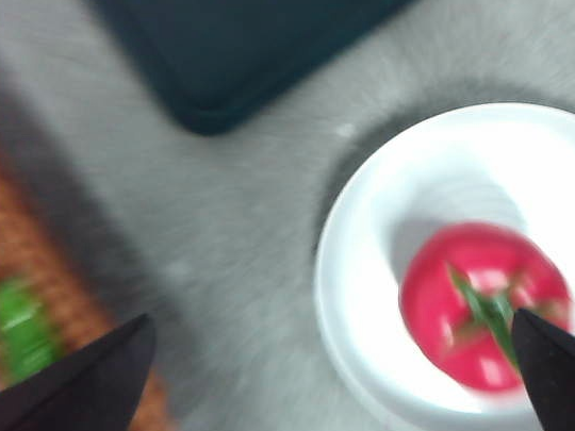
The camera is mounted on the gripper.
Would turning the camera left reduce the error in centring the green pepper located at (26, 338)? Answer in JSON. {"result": "yes"}
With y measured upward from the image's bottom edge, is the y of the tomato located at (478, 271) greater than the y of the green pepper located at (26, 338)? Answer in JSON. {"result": "yes"}
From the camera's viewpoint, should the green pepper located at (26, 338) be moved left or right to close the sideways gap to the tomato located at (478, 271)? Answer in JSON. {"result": "right"}
